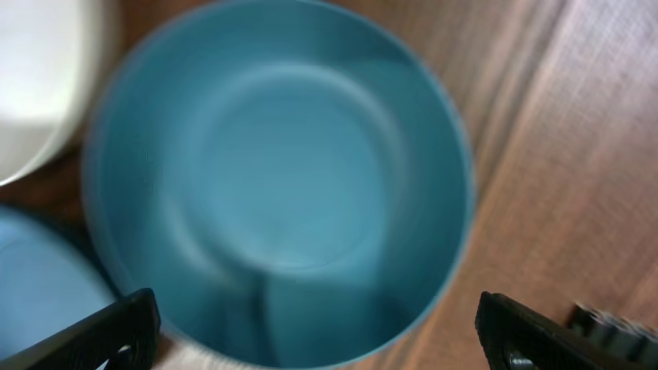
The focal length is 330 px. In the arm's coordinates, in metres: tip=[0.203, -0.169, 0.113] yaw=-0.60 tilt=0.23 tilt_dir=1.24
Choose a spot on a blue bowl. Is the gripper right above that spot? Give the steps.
Blue bowl: pixel (280, 181)
Spot straight below the gripper: (339, 199)
Gap right in the picture ≈ -0.038 m
Gap up in the picture ≈ 0.011 m
Picture right, in the arm's axes = (cos(yaw), sin(yaw)) = (cos(-0.60), sin(-0.60)) = (0.825, -0.565)
Picture up, in the arm's axes = (-sin(yaw), cos(yaw)) = (0.565, 0.825)
Move = gap right × picture right + gap up × picture up = -0.038 × (0.825, -0.565) + 0.011 × (0.565, 0.825) = (-0.025, 0.031) m
Goal = tip + move = (0.203, -0.169) + (-0.025, 0.031) = (0.178, -0.138) m
Distance to move = √((-0.025)² + 0.031²) = 0.040 m
Lined up (within 0.02 m)? 0.040 ≥ 0.02, so no
